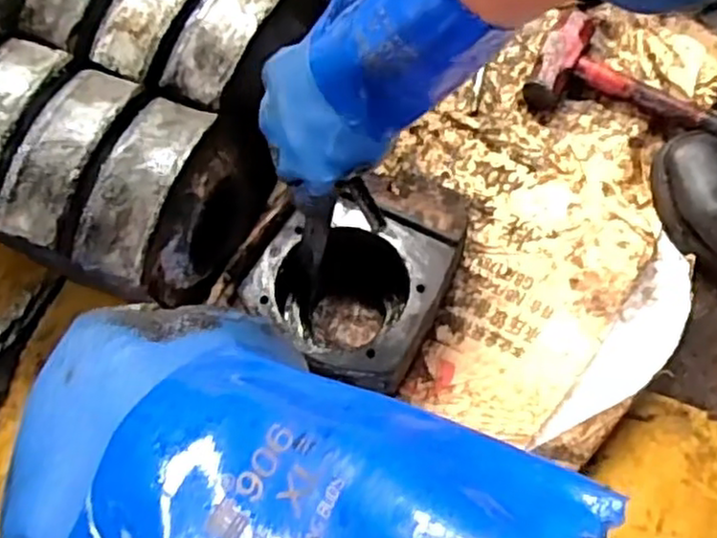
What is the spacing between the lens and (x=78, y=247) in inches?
21.83

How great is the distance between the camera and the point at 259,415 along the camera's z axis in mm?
171

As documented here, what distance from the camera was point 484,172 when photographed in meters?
0.728

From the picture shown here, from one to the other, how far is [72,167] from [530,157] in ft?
1.426

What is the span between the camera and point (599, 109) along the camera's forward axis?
29.55 inches

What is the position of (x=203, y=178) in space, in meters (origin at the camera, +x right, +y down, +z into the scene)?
(-0.125, -0.073, 0.580)

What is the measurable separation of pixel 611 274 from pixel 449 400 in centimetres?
19.8

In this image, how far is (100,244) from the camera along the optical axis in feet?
1.809

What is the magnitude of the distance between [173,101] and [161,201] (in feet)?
0.342

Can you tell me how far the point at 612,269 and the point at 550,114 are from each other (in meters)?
0.189

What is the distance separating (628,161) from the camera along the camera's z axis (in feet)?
2.377

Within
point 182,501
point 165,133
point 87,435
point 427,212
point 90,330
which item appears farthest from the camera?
point 427,212

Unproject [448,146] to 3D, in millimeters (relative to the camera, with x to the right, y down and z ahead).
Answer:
(95, -128, 744)

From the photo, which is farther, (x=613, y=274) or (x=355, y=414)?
(x=613, y=274)

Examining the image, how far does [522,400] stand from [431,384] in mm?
85

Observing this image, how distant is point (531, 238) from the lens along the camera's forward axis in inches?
27.42

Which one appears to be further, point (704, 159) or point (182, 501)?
point (704, 159)

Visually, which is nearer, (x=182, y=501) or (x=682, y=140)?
(x=182, y=501)

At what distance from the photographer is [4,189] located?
56.6cm

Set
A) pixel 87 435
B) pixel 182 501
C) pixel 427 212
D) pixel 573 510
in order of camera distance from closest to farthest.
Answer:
pixel 573 510 < pixel 182 501 < pixel 87 435 < pixel 427 212

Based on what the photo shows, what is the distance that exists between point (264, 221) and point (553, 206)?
11.24 inches

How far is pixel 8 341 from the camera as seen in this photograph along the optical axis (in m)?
0.694

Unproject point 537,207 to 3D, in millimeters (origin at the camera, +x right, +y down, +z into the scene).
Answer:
(179, -62, 706)
